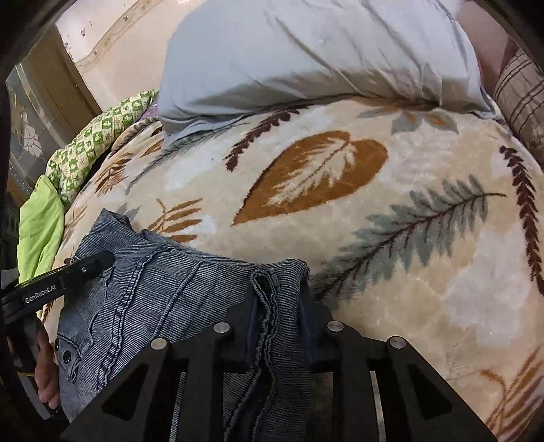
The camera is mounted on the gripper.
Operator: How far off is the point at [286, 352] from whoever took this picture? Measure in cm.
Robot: approx. 9.1 cm
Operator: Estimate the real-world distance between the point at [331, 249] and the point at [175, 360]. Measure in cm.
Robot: approx. 12.5 cm
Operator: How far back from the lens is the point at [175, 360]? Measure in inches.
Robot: approx. 2.4 in
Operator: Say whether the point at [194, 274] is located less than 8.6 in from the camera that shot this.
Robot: yes
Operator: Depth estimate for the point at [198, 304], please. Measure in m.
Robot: approx. 0.107 m
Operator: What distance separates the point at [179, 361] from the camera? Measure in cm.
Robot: approx. 6.2 cm
